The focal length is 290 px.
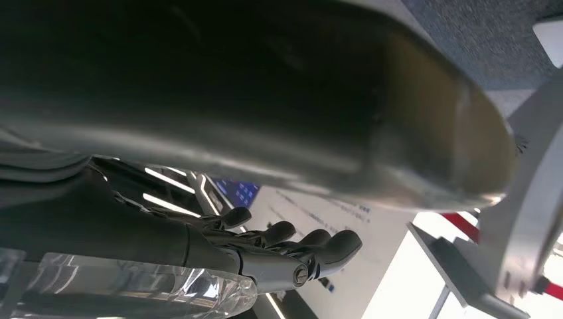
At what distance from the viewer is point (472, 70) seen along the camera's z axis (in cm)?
157.6

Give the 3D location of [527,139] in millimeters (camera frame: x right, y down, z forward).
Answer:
(848, -80, 972)

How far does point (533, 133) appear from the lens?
0.97 m

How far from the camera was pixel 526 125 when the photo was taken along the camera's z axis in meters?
1.00

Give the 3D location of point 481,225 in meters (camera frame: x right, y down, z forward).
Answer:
(0.672, 0.209, 0.949)

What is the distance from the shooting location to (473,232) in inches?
37.81

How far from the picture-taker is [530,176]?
910 millimetres

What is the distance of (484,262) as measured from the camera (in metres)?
0.90

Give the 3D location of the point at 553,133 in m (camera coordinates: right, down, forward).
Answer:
(0.893, -0.098, 0.927)

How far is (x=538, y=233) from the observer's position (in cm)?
98.1

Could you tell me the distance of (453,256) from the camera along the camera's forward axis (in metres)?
0.95

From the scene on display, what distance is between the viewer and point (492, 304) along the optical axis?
85.1cm
